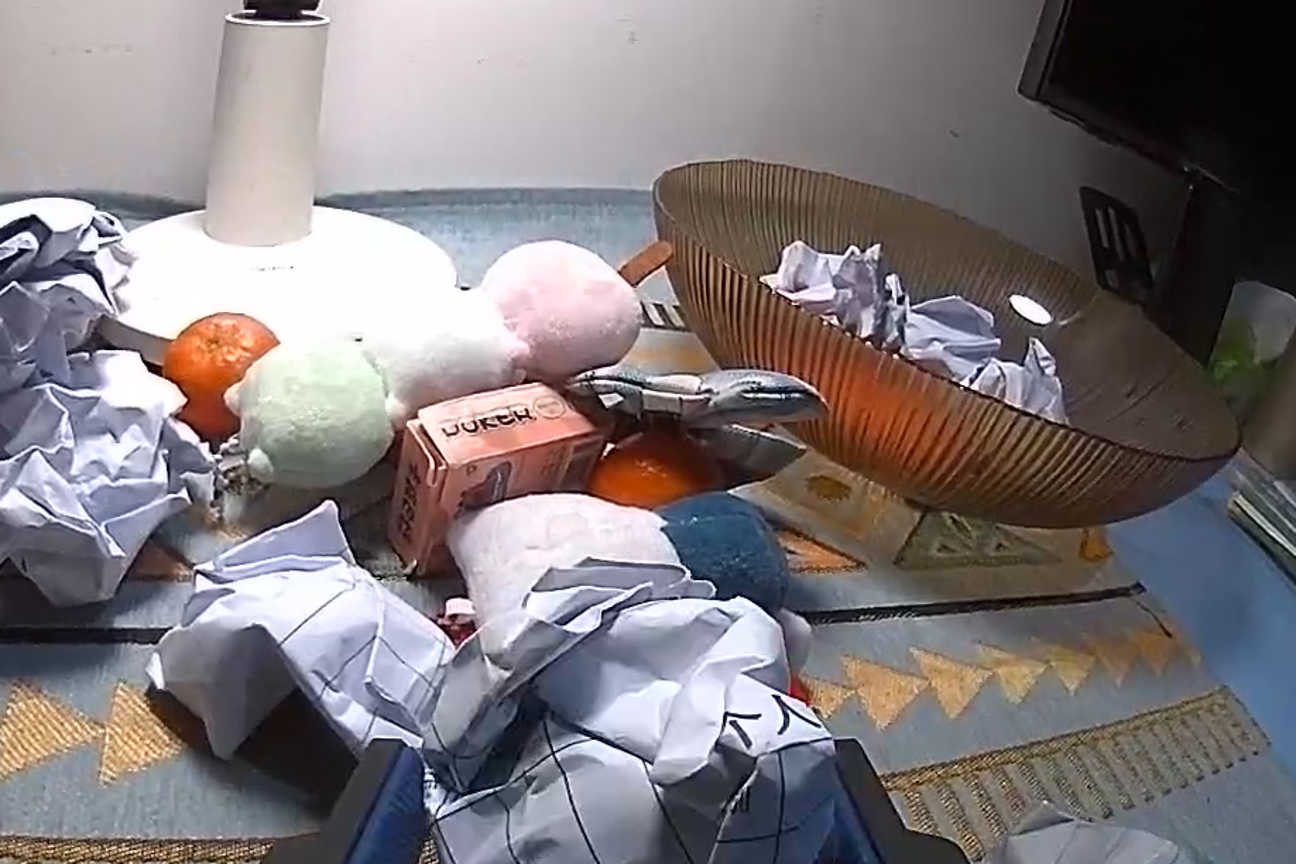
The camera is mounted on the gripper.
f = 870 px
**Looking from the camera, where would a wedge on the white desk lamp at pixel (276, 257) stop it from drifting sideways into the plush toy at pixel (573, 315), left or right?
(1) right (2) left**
1

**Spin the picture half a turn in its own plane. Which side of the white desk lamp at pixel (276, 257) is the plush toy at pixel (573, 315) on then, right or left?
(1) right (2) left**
2

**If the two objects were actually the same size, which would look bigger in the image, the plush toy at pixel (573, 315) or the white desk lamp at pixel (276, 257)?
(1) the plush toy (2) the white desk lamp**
1

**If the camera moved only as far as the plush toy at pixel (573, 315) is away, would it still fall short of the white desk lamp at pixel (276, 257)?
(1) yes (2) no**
1

